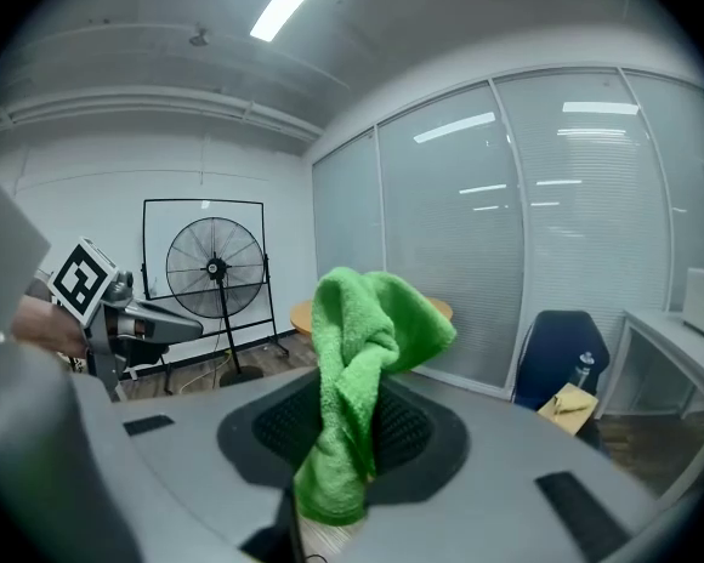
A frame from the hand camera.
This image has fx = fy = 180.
Which is the far one, the cloth located at x=355, y=384 or the spot at pixel x=327, y=148?
Answer: spot at pixel x=327, y=148
Going by depth from the camera, is the spot at pixel x=295, y=109 the nearer one relative to the spot at pixel x=500, y=357? Write 1 for yes and 0 for no.
Answer: 0
Which of the two, the spot at pixel x=455, y=210 or the spot at pixel x=200, y=379, is further from the camera?
Answer: spot at pixel x=200, y=379
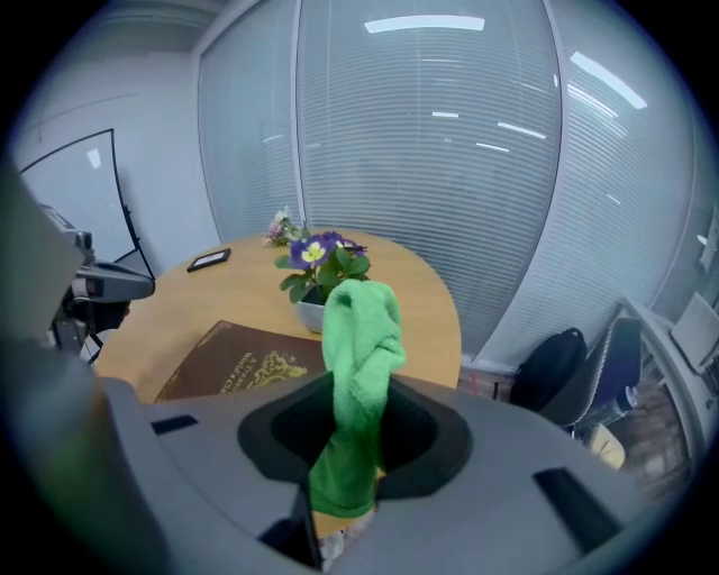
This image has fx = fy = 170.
Which is the far one, the green terry cloth located at x=360, y=337 or the spot at pixel x=299, y=251?
Answer: spot at pixel x=299, y=251
Going by depth from the camera, is the spot at pixel x=336, y=235 the nearer one relative to the spot at pixel x=391, y=409? Write 1 for yes and 0 for no.
Answer: 0
Which of the two, the spot at pixel x=420, y=322 or the spot at pixel x=495, y=157, is further from the camera?
Answer: spot at pixel x=495, y=157
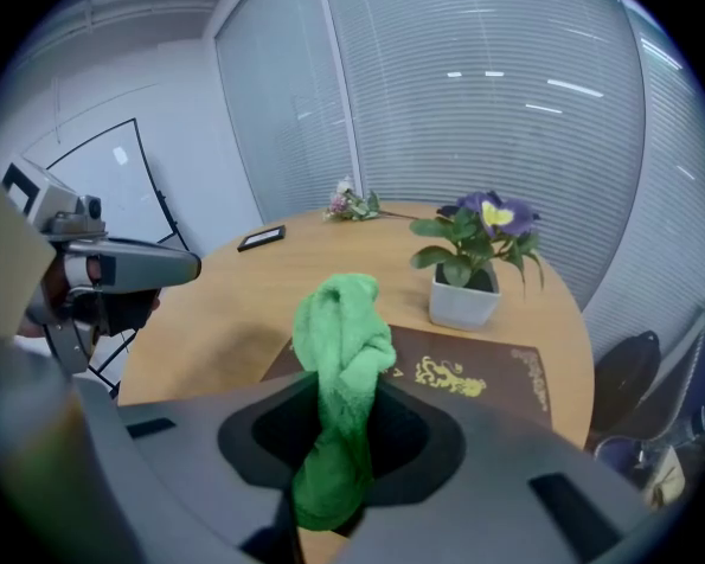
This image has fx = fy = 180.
Which is the far one, the bunched cloth located at x=339, y=334 or the spot at pixel x=212, y=352?
Answer: spot at pixel x=212, y=352
Going by depth from the camera, is the spot at pixel x=436, y=170 the nearer one relative to the spot at pixel x=217, y=228? Write 1 for yes and 0 for no.
Answer: 1
Which of the two, the spot at pixel x=480, y=364 or the spot at pixel x=283, y=135, is further from the camera?
Answer: spot at pixel x=283, y=135
